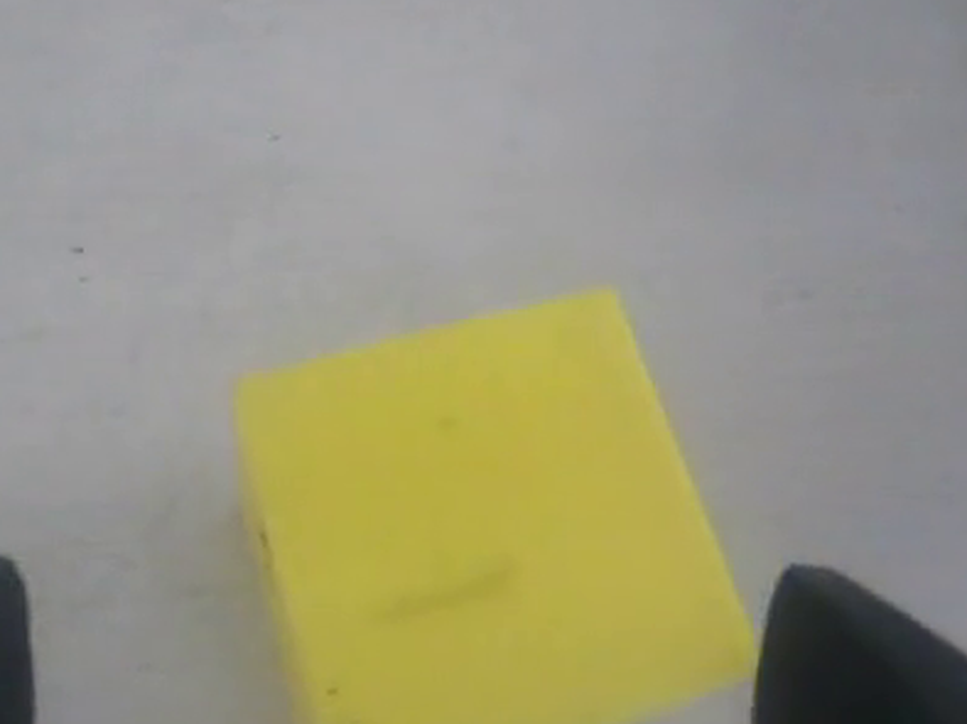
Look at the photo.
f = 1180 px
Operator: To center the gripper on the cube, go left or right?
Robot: Right.
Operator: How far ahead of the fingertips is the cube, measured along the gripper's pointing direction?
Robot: ~39 mm.
